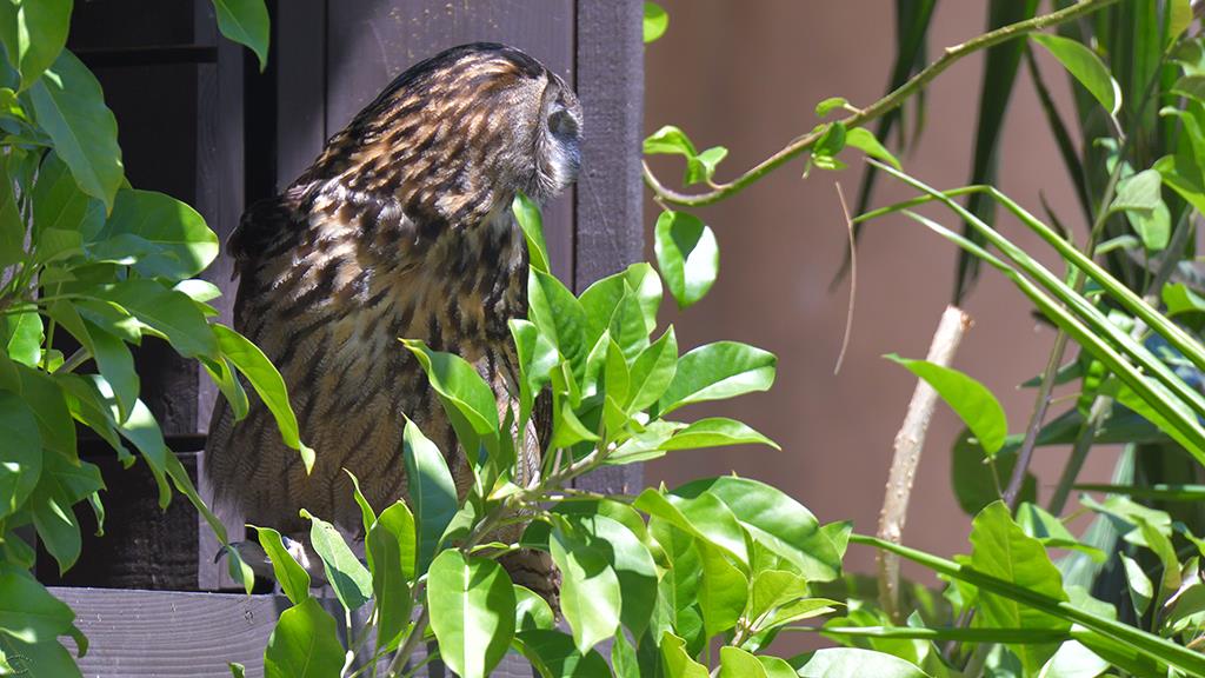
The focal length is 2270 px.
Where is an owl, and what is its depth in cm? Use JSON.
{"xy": [393, 285], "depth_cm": 216.3}
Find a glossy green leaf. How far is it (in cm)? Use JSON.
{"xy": [774, 524], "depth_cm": 157.8}
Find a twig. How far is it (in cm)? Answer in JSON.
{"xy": [911, 456], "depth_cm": 251.0}
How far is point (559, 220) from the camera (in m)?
2.365
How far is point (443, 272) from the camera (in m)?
2.173
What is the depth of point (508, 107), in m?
2.165
